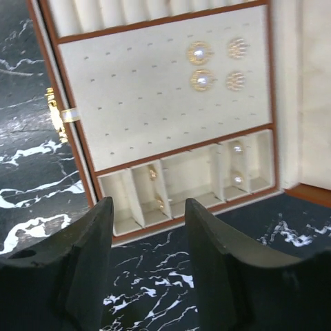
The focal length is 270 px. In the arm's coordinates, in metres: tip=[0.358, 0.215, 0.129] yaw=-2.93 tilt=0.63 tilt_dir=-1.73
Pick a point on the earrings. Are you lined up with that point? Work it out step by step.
Earrings: at (202, 78)
Spot straight below the gripper: (129, 172)
Gap right in the image ≈ 0.055 m
Gap up in the image ≈ 0.068 m
Image right, in the arm's axes = (cos(yaw), sin(yaw)) = (cos(-2.93), sin(-2.93)) = (-0.978, -0.210)
Image up, in the arm's axes = (-sin(yaw), cos(yaw)) = (0.210, -0.978)
Move = gap right × image right + gap up × image up = 0.055 × (-0.978, -0.210) + 0.068 × (0.210, -0.978) = (-0.040, -0.078) m
New position = tip + move = (0.358, 0.215) + (-0.040, -0.078) = (0.318, 0.137) m
Length of the move = √((-0.040)² + (-0.078)²) = 0.088 m
Lined up (within 0.02 m)? 0.088 ≥ 0.02, so no
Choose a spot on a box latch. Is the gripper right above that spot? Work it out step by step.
Box latch: at (56, 114)
Spot straight below the gripper: (129, 172)
Gap right in the image ≈ -0.049 m
Gap up in the image ≈ 0.044 m
Image right, in the arm's axes = (cos(yaw), sin(yaw)) = (cos(-2.93), sin(-2.93)) = (-0.978, -0.210)
Image up, in the arm's axes = (-sin(yaw), cos(yaw)) = (0.210, -0.978)
Move = gap right × image right + gap up × image up = -0.049 × (-0.978, -0.210) + 0.044 × (0.210, -0.978) = (0.057, -0.033) m
New position = tip + move = (0.358, 0.215) + (0.057, -0.033) = (0.415, 0.182) m
Length of the move = √(0.057² + (-0.033)²) = 0.066 m
Lined up (within 0.02 m)? 0.066 ≥ 0.02, so no
